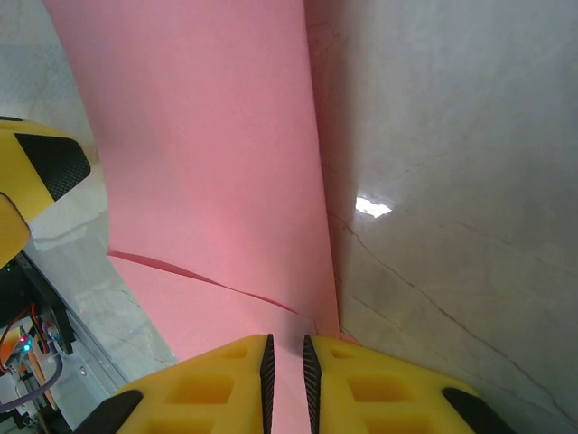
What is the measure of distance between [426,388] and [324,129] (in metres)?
0.051

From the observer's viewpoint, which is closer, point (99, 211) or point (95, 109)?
point (95, 109)

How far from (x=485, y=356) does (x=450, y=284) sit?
0.046 feet

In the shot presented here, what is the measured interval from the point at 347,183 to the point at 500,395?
0.046 meters

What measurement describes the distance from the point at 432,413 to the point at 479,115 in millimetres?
46

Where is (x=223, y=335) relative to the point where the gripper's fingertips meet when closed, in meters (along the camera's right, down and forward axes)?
(-0.023, 0.007, 0.033)

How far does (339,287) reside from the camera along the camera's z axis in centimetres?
7.9

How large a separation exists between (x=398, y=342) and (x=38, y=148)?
14.4 cm

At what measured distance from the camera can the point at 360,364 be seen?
72mm

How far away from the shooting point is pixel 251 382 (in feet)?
0.215

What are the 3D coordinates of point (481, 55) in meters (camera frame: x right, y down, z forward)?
(0.026, -0.022, 0.047)

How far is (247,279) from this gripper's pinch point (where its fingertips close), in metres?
0.023

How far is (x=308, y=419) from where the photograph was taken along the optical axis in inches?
4.24

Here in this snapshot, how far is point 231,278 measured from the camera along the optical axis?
10.8cm

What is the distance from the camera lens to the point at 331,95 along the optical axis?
6.4 cm

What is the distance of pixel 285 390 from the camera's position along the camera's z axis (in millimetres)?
111

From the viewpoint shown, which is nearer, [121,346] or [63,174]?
[63,174]

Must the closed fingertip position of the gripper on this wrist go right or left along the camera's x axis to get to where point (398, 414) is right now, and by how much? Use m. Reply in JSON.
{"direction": "right", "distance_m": 0.017}

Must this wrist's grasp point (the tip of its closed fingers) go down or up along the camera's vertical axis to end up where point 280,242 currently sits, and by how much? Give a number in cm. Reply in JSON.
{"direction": "up", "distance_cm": 2.9}

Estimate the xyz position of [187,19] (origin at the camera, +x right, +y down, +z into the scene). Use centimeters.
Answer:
(-2.3, -4.6, 8.2)

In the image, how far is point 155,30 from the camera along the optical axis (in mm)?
92

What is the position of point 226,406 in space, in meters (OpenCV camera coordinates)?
(-0.010, 0.031, 0.058)

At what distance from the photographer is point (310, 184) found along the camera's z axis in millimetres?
74

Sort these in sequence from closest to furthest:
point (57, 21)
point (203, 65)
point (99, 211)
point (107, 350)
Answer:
point (203, 65)
point (57, 21)
point (99, 211)
point (107, 350)

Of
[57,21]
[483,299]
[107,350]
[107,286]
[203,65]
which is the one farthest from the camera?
[107,350]

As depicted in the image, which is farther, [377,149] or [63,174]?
[63,174]

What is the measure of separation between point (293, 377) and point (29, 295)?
0.387 metres
